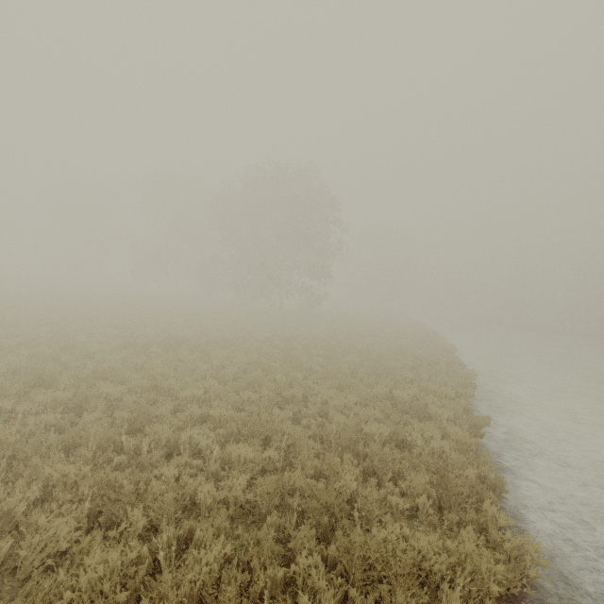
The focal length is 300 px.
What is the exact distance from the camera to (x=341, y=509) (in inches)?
201

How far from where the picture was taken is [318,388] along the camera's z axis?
385 inches

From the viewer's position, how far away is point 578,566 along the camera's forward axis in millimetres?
4754

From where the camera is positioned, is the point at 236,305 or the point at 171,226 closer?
the point at 236,305

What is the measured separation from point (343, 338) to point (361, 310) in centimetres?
3074

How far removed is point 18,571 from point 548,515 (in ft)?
27.9

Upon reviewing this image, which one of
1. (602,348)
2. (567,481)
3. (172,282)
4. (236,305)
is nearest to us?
(567,481)

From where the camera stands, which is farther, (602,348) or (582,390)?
(602,348)

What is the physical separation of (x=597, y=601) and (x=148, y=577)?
602 centimetres

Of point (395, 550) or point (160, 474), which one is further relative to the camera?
point (160, 474)

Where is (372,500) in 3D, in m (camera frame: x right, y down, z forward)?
(1.12, 3.17, 4.81)

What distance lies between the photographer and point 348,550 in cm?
408

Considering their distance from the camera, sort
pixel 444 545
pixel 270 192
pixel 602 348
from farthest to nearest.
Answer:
pixel 602 348, pixel 270 192, pixel 444 545

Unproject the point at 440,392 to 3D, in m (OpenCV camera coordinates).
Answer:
(4.95, 3.23, 10.81)

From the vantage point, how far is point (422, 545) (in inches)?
168

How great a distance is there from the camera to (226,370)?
10.8m

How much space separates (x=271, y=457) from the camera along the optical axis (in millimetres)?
6148

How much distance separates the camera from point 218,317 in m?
23.6

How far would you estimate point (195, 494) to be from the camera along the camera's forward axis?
4754mm
